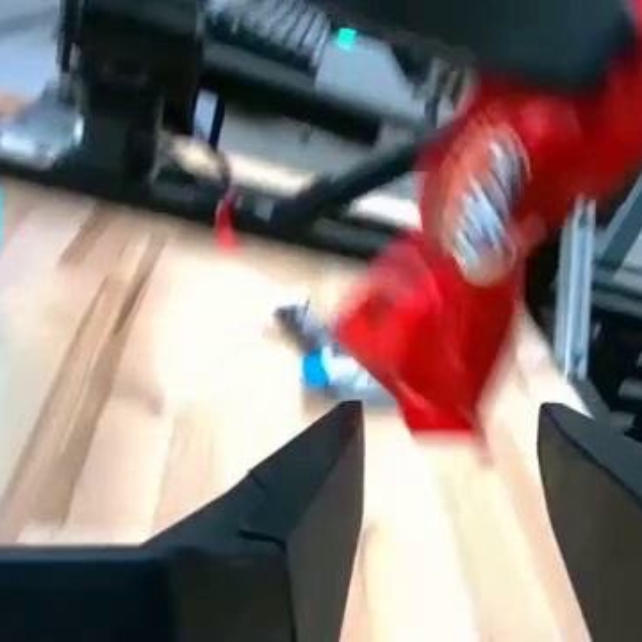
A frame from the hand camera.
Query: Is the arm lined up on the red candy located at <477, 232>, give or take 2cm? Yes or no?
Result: No.
